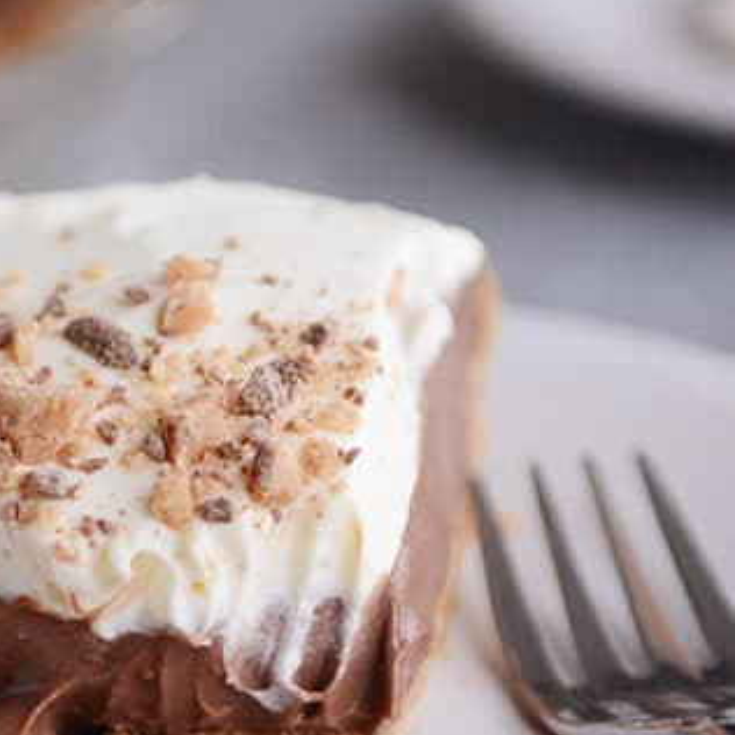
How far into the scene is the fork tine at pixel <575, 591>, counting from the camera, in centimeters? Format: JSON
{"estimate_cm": 49.2}
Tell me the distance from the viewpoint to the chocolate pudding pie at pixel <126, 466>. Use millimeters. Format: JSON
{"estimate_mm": 455}
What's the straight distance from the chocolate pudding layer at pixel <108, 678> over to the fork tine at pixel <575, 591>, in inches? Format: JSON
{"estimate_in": 2.7}
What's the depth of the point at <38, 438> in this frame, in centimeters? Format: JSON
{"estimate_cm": 45.7}
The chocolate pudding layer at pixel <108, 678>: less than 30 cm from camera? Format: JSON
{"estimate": false}
